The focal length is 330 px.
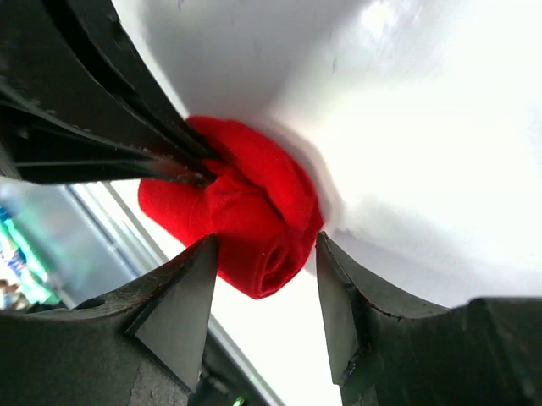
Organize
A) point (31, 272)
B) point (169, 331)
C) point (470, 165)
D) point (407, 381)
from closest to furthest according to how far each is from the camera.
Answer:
point (407, 381), point (169, 331), point (470, 165), point (31, 272)

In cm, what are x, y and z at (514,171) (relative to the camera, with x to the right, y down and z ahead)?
(7.1, -0.9, 9.8)

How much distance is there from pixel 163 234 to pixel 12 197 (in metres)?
0.416

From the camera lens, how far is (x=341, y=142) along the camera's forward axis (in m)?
0.129

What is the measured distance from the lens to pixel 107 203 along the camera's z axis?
0.297 metres

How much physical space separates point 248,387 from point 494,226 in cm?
26.6

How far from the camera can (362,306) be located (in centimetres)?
7.2

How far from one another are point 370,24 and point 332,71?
0.020 m

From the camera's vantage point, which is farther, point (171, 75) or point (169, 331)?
point (171, 75)

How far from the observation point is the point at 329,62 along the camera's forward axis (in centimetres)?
11.6

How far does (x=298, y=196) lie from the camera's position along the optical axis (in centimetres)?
14.0

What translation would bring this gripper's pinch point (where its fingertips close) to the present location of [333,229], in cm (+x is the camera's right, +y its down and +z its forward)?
(3.1, -0.5, 0.4)

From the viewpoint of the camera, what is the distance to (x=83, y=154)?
0.125m

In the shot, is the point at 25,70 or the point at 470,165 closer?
the point at 25,70

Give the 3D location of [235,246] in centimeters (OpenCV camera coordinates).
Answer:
(-1.8, 2.0, 14.4)

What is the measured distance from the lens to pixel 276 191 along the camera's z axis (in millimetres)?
141

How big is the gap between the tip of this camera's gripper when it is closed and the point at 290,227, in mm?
14

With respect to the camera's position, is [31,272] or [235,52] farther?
[31,272]

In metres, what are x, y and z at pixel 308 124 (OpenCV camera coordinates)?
(0.012, -0.031, 0.134)

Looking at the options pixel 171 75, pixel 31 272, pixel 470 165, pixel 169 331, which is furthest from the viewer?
pixel 31 272

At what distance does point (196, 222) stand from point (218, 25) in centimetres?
8.7

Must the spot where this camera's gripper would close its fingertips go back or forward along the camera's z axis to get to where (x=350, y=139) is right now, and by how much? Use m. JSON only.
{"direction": "back", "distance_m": 0.023}

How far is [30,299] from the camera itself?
0.572m

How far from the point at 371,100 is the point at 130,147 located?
84mm

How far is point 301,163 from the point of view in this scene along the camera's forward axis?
0.145 m

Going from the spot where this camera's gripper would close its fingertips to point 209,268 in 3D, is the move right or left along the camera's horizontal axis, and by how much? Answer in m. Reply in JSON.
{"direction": "left", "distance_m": 0.021}

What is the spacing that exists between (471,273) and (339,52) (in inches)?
3.69
